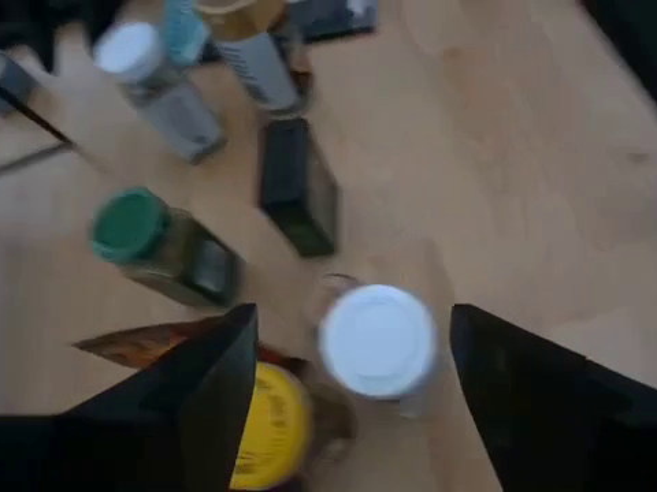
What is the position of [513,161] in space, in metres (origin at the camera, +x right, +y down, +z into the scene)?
(0.128, -0.058, 0.309)

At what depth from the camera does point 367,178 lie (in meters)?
0.333

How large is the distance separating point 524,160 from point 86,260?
0.352 m

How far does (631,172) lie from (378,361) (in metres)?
0.229

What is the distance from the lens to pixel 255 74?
1.057 feet

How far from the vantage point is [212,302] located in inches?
11.66

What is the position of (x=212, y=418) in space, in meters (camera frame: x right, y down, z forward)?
(-0.019, 0.029, 0.073)

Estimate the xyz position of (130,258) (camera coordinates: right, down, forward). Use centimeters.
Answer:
(-10.2, 0.7, 22.6)

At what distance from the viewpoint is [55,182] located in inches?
16.37

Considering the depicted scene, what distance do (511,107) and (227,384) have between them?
0.316 m

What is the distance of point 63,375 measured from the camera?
0.330 metres

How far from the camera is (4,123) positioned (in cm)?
47.1

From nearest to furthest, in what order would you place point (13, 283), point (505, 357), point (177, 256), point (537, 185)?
point (505, 357), point (177, 256), point (537, 185), point (13, 283)

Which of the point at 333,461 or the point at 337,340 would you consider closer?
the point at 337,340

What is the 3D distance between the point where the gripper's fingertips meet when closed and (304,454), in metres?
0.092

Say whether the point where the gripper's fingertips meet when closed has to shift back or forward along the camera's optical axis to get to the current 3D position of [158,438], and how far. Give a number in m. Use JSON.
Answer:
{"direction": "back", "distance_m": 0.056}

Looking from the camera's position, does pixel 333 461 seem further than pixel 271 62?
No

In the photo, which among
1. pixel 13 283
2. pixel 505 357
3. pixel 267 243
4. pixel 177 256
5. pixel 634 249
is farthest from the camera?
pixel 13 283

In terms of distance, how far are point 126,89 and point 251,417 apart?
9.61 inches

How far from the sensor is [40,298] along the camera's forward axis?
36.5 cm

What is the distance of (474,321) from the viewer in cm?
9.5

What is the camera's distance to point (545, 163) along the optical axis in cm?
30.4

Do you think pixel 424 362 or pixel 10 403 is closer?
pixel 424 362

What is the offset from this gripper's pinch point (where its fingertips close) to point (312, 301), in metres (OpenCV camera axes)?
(-0.018, 0.018, 0.195)

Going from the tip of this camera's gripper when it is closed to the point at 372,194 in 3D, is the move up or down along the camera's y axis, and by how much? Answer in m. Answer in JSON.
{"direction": "up", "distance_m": 0.058}

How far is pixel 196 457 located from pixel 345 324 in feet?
0.383

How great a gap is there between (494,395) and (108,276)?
34.3 centimetres
